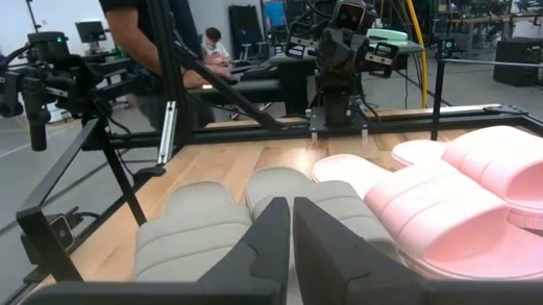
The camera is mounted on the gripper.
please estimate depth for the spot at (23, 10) In camera coordinates, the spot at (23, 10) has a depth of 440.0 cm.
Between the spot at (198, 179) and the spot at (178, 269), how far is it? distance from the spot at (178, 269) to the spot at (198, 179) is roughly 39.2 cm
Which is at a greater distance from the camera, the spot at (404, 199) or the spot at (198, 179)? In terms of distance to the camera, between the spot at (404, 199) and the spot at (198, 179) the larger belongs to the spot at (198, 179).
